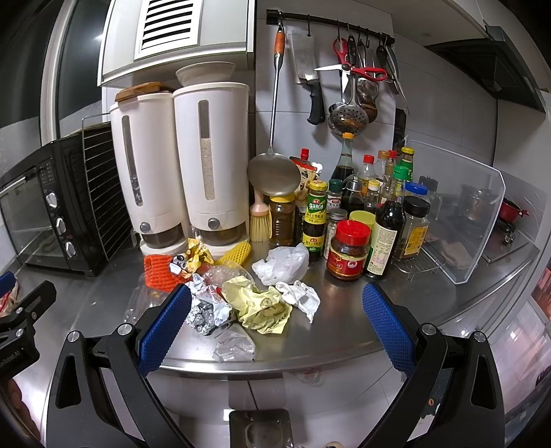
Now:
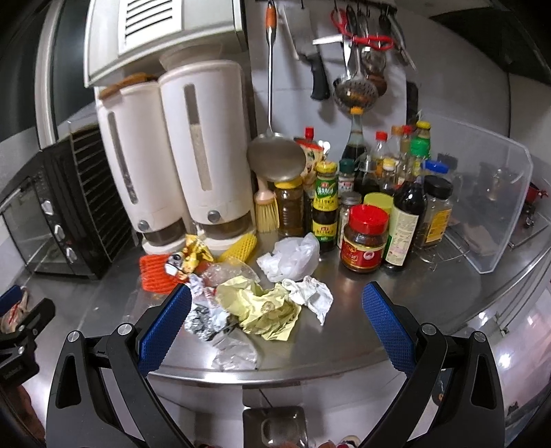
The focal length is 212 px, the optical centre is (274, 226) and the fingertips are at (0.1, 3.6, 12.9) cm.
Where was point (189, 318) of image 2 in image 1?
[192, 313]
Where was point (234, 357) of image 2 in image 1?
[234, 348]
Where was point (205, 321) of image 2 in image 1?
[206, 316]
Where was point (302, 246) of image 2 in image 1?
[294, 253]
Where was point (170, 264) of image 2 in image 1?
[174, 263]
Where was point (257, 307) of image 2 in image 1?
[256, 302]
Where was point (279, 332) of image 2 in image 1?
[273, 327]
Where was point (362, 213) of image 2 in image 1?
[347, 227]
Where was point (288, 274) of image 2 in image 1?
[281, 277]
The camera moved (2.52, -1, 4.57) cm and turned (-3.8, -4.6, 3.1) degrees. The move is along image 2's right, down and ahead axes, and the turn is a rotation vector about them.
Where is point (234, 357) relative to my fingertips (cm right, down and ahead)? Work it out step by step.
In image 1: (234, 348)
Lens distortion: significant, but it mostly cancels in the depth
With the camera's turn undone = (234, 348) rotated by (3.8, 4.6, -3.1) degrees = (258, 330)
Disparity in y = 330 - 357 = -27 px
Pixels from centre = 330 - 226 = 104 px
Depth = (focal length · move down - pixels from centre · move ahead) / disparity = (212 · (-1) - 104 · 4.57) / (-27) = (-212 - 475.28) / (-27) = -687.28 / (-27) = 25.5 cm
Right of the camera ≈ -5.6 cm
Down from the camera ≈ 18.5 cm
Offset = (right, down, depth) - fingertips = (-5.6, 18.5, 25.5) - (0.1, 3.6, 12.9) = (-5.7, 14.9, 12.6) cm
Would the fingertips close on that exact spot? no
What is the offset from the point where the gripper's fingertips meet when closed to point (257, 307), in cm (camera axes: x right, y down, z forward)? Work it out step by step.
In image 1: (256, 302)
Lens distortion: small
With the camera's turn undone = (256, 302) rotated by (3.8, 4.6, -3.1) degrees = (277, 287)
Disparity in x = 277 - 257 = 20 px
Pixels from centre = 277 - 274 = 3 px
Depth = (focal length · move right - pixels from centre · move ahead) / disparity = (212 · 2.52 - 3 · 4.57) / 20 = (534.24 - 13.71) / 20 = 520.53 / 20 = 26.0 cm
Right of the camera ≈ -2.3 cm
Down from the camera ≈ 10.4 cm
Offset = (right, down, depth) - fingertips = (-2.3, 10.4, 26.0) - (0.1, 3.6, 12.9) = (-2.4, 6.8, 13.1) cm
Would the fingertips close on that exact spot? no
